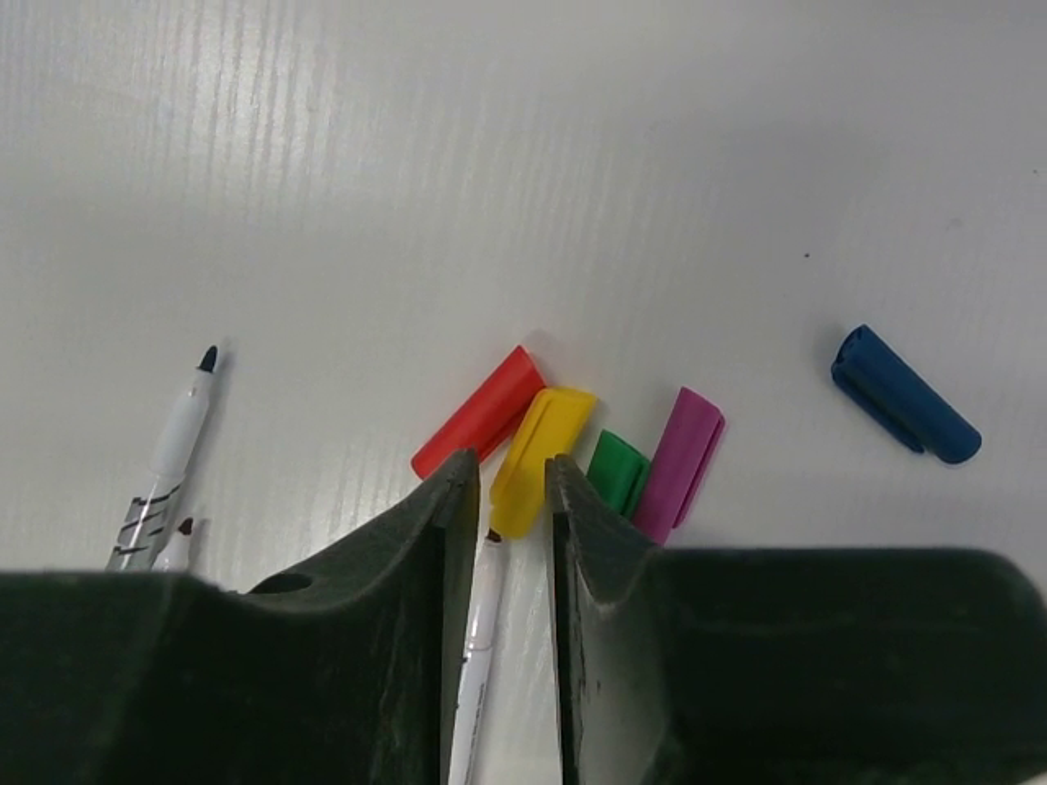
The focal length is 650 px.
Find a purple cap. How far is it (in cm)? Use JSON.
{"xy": [684, 450], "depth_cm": 16.1}
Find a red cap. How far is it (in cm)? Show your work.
Position in the image: (488, 417)
Endpoints: (463, 405), (502, 441)
Size in the image = sqrt((502 - 463)**2 + (441 - 405)**2) = 53 px
Real size ~ 1.4 cm
Depth = focal length * real size / size in the image = 650 * 1.4 / 53 = 17.2 cm
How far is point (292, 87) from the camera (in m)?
0.163
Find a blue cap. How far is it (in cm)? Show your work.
Position in the image: (874, 376)
Endpoints: (841, 345), (962, 462)
Size in the image = sqrt((962 - 841)**2 + (462 - 345)**2) = 168 px
Real size ~ 4.2 cm
Depth = focal length * real size / size in the image = 650 * 4.2 / 168 = 16.2 cm
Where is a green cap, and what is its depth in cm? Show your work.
Position in the image: (619, 470)
Endpoints: (591, 464), (643, 483)
Size in the image = sqrt((643 - 591)**2 + (483 - 464)**2) = 55 px
Real size ~ 1.4 cm
Depth = focal length * real size / size in the image = 650 * 1.4 / 55 = 16.5 cm
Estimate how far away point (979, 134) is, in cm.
15.8
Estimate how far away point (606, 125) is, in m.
0.161
